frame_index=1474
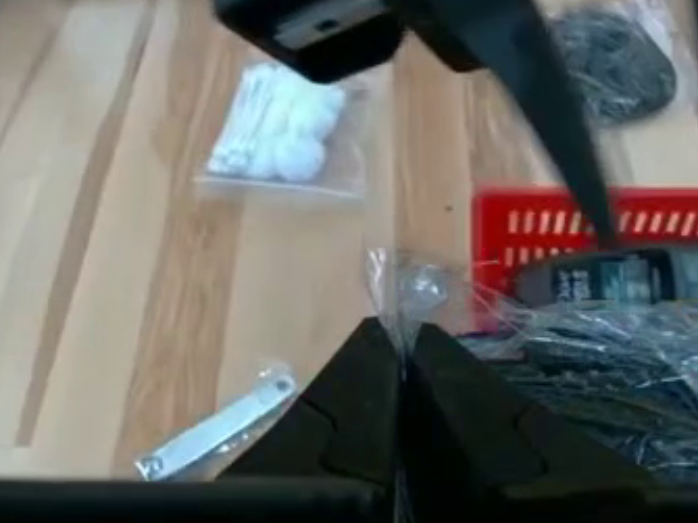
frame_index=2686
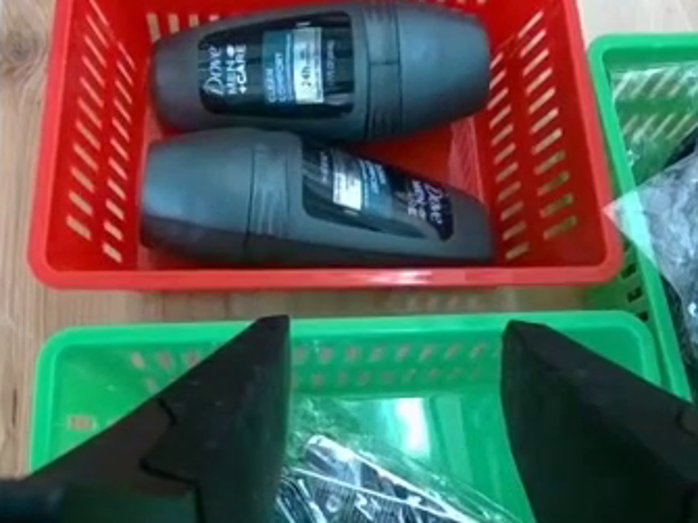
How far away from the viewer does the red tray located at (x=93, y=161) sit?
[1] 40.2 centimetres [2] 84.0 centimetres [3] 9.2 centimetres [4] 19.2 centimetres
4
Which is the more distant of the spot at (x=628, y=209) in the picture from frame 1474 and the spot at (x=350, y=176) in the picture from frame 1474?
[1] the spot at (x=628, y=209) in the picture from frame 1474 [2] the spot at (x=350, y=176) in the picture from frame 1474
2
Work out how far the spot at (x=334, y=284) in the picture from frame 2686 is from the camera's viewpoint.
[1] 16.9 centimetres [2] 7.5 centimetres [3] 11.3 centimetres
1
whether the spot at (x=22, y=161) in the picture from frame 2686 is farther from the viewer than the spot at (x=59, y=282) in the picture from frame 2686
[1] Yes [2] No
1
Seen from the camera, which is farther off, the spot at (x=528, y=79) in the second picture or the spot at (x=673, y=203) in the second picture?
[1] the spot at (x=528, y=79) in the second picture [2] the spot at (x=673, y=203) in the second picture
1
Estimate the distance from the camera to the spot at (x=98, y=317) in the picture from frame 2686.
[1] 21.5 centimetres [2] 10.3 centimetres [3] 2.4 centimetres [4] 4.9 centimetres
1
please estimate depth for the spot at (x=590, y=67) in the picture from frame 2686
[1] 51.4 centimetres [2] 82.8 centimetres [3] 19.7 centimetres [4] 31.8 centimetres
3
